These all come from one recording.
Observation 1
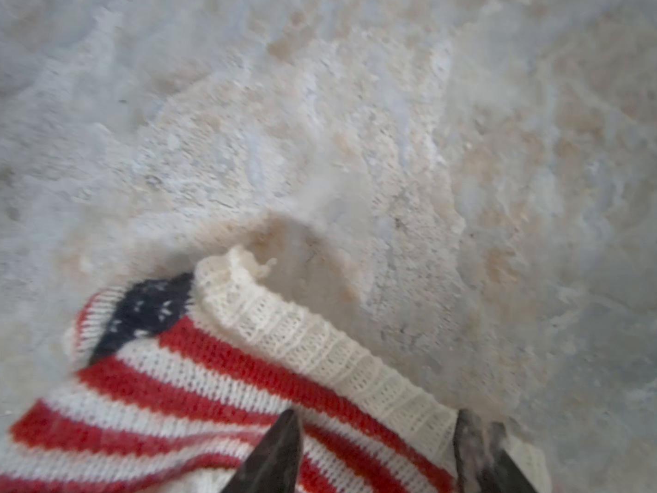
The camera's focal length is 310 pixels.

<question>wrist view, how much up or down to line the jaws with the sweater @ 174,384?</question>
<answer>Up 0.012 meters.</answer>
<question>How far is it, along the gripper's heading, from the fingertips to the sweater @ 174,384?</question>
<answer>Approx. 0.006 meters.</answer>
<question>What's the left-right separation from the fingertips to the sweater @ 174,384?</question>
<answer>Left 0.058 meters.</answer>
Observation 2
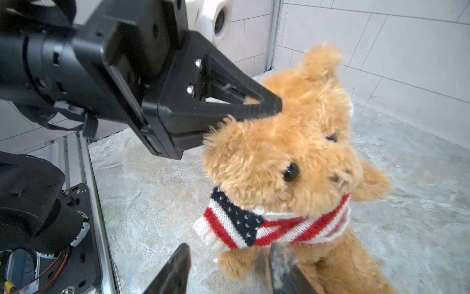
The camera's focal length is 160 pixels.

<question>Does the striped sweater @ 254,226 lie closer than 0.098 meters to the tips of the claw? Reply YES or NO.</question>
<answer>YES.</answer>
